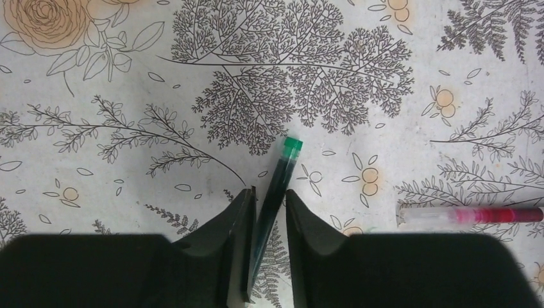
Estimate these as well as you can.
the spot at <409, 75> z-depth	15.2 centimeters
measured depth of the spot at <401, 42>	15.0 centimeters
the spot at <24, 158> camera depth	14.1 centimeters
